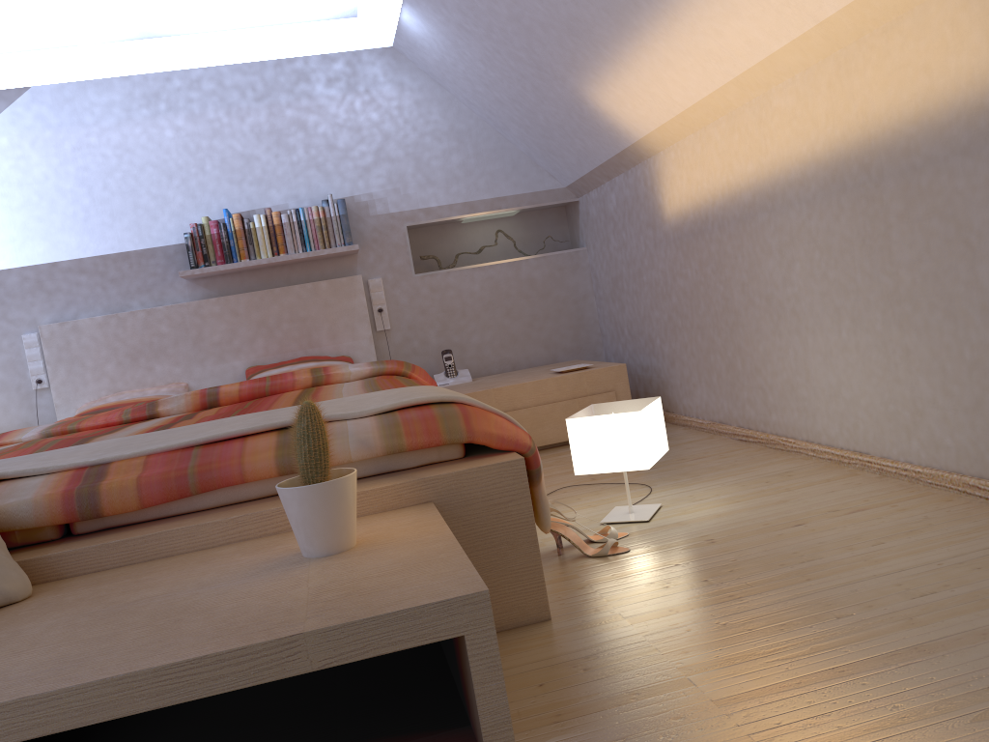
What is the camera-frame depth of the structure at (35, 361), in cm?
442.5
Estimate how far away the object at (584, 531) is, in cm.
237.6
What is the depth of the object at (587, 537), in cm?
227.4
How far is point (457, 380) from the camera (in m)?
4.583
